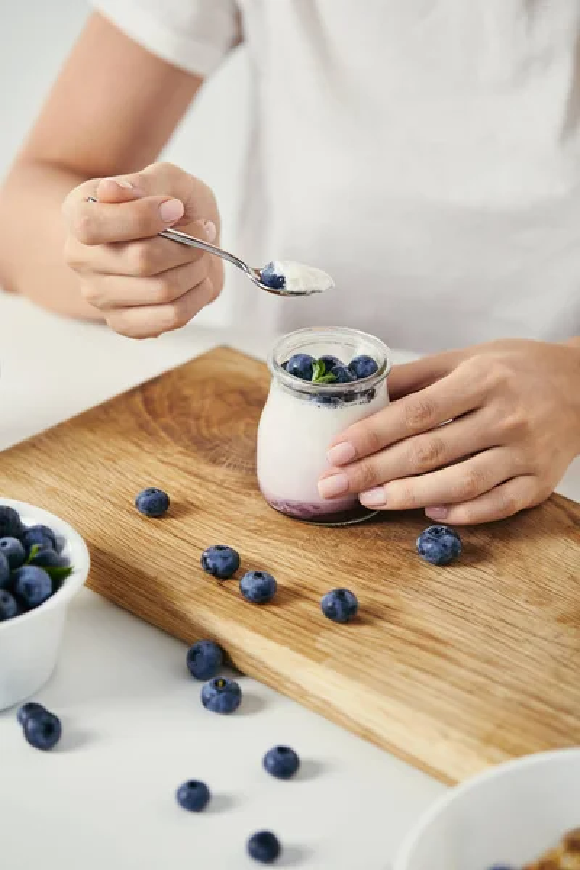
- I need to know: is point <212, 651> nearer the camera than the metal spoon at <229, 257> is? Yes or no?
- Yes
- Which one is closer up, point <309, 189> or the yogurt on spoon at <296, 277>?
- The yogurt on spoon at <296, 277>
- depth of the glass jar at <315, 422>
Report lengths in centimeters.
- 73.1 centimeters
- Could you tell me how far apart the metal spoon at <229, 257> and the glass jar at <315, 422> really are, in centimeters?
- 9.3 centimeters
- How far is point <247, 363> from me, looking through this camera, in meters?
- 0.896 meters
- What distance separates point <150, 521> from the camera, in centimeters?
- 73.9 centimeters
